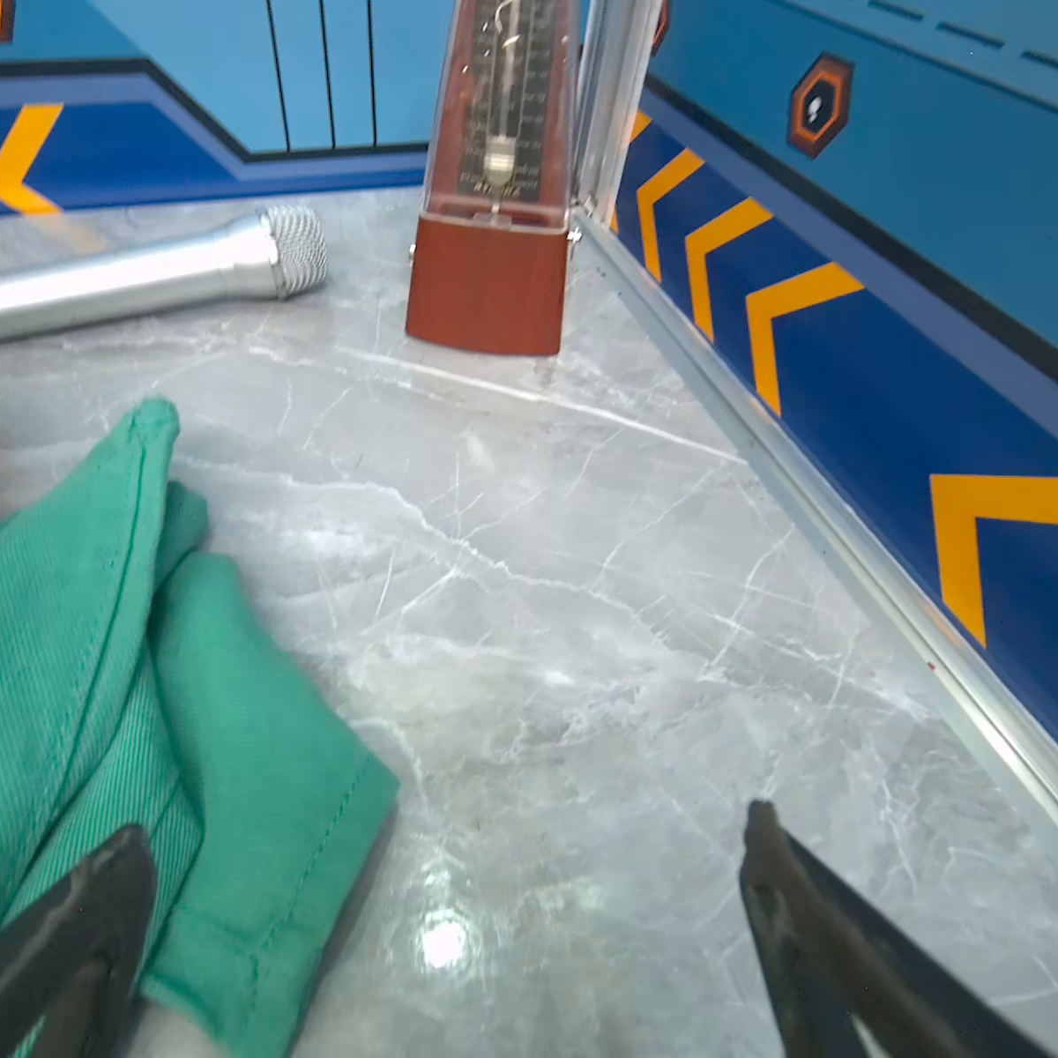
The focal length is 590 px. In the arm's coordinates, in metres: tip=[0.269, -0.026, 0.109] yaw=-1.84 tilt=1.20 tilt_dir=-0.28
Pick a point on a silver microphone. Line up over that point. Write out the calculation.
Silver microphone: at (264, 255)
Going straight down, the gripper lands at: (441, 958)
Error right in the image ≈ -0.110 m
Error up in the image ≈ 0.311 m
Image right, in the arm's axes = (cos(yaw), sin(yaw)) = (cos(-1.84), sin(-1.84)) = (-0.266, -0.964)
Image up, in the arm's axes = (-sin(yaw), cos(yaw)) = (0.964, -0.266)
Move = error right × image right + error up × image up = -0.110 × (-0.266, -0.964) + 0.311 × (0.964, -0.266) = (0.329, 0.023) m
Target = tip + move = (0.269, -0.026) + (0.329, 0.023) = (0.598, -0.003) m
Distance to move = √(0.329² + 0.023²) = 0.330 m
Lined up before the move (within 0.02 m)? 0.330 ≥ 0.02, so no
